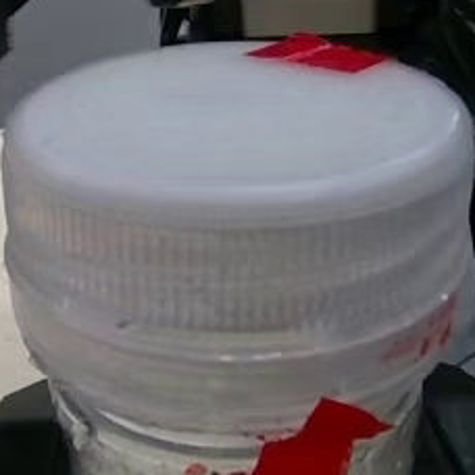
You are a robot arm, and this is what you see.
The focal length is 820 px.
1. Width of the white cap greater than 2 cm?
Yes
